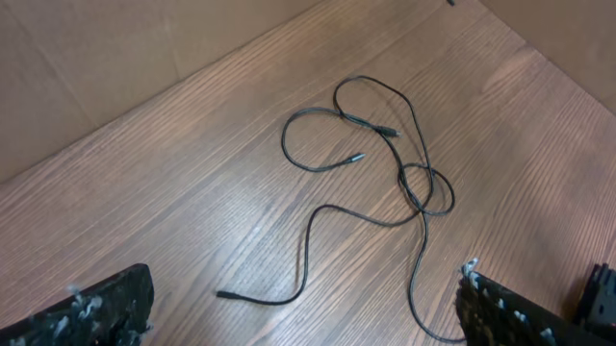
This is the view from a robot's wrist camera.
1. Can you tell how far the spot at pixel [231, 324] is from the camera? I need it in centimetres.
41.0
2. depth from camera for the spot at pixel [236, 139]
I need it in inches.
20.0
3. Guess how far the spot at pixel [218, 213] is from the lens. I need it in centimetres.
45.9
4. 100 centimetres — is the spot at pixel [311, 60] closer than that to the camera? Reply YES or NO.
YES
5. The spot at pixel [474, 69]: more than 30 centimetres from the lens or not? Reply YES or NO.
YES
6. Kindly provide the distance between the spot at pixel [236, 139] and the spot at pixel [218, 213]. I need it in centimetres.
12.5
